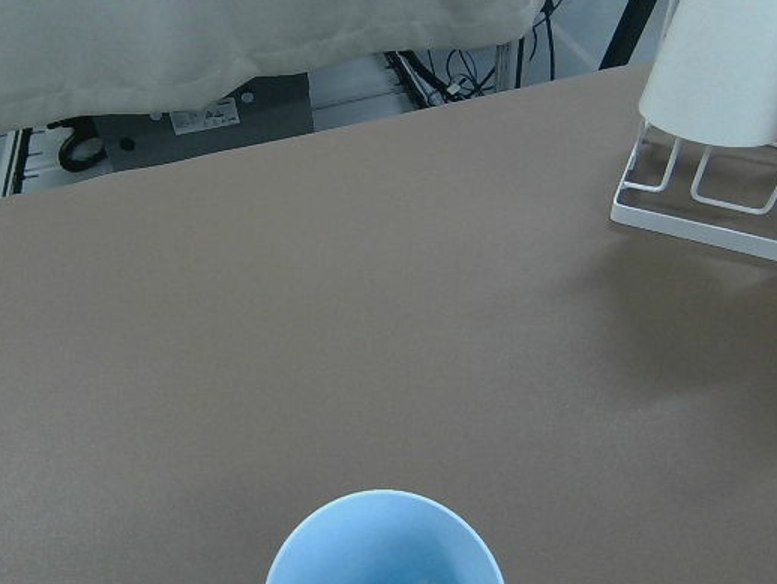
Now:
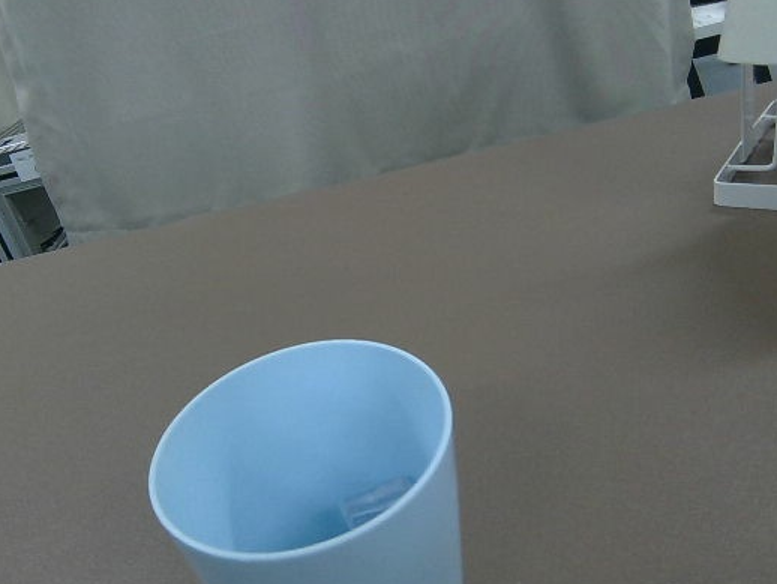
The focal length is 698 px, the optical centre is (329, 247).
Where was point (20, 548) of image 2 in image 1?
out of view
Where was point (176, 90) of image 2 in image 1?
out of view
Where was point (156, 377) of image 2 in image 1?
[125, 402]
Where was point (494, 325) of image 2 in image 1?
[442, 351]
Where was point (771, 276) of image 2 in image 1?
[661, 311]
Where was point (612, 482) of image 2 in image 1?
[559, 526]
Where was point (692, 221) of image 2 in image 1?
[594, 237]
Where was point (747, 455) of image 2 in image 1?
[653, 499]
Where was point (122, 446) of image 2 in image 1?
[115, 488]
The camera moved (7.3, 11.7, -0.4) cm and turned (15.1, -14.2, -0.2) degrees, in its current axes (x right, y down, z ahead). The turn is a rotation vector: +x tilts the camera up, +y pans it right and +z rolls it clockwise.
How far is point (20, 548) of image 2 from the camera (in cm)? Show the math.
Same point in image 1: out of view, so can't triangulate
Depth by eye ≈ 28.2 cm
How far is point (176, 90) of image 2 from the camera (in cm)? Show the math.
Same point in image 1: out of view, so can't triangulate
Depth by eye ≈ 110.4 cm
